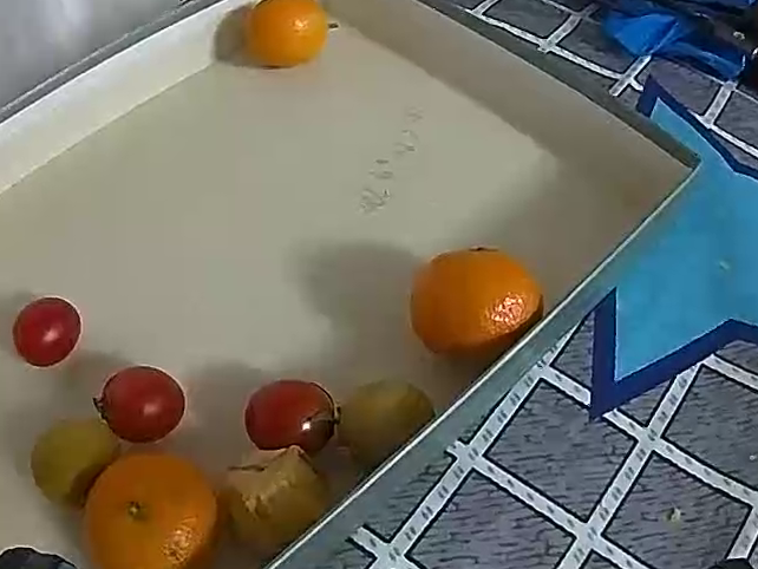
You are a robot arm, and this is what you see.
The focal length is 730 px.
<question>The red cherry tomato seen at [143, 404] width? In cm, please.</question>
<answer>2.4 cm</answer>
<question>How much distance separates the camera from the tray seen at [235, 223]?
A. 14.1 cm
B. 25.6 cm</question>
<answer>B</answer>
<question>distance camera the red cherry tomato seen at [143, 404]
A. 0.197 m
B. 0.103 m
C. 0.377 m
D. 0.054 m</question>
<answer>A</answer>
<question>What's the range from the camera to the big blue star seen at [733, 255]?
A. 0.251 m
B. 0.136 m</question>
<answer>A</answer>
